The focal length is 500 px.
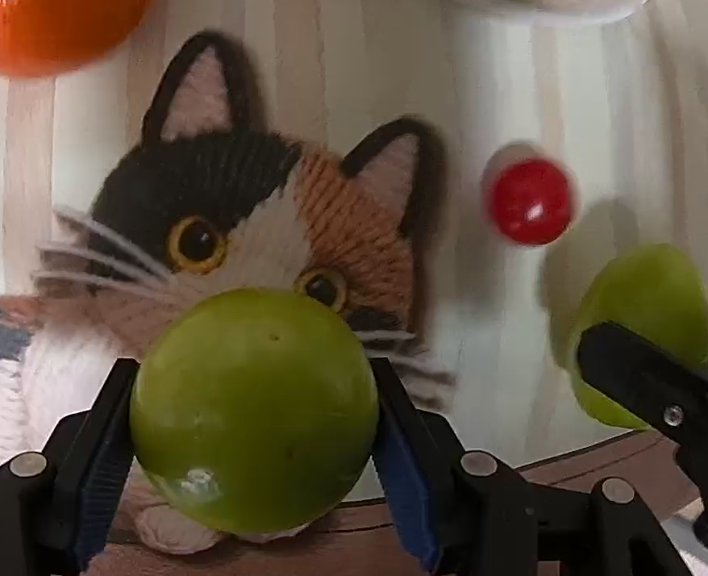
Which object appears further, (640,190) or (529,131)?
(640,190)

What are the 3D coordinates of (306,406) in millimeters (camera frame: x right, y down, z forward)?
(-8, 20, 83)

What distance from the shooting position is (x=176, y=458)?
7.9 cm

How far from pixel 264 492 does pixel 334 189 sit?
0.284 feet

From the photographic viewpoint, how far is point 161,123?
122 mm

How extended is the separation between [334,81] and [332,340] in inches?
3.18

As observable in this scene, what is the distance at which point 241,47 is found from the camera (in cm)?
12.5

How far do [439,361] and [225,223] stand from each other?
0.079m

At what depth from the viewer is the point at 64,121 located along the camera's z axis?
0.114 m

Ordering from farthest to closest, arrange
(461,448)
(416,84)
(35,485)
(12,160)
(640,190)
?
(640,190), (416,84), (12,160), (461,448), (35,485)

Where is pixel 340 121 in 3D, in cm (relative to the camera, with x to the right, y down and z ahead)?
(-0.3, -4.8, 13.7)

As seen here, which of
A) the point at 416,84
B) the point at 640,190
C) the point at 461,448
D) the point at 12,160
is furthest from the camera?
the point at 640,190

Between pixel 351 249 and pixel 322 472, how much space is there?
7.2cm

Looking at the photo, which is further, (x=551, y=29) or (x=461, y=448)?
(x=551, y=29)

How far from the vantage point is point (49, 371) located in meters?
0.121

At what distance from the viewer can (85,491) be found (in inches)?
2.63

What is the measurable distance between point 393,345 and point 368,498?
0.054 meters

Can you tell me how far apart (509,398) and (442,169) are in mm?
82

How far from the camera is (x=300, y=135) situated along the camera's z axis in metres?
0.134

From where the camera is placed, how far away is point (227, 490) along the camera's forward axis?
0.080 metres

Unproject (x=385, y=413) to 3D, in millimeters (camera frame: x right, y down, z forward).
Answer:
(7, 26, 101)

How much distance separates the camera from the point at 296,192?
136 mm

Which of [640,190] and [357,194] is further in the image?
[640,190]
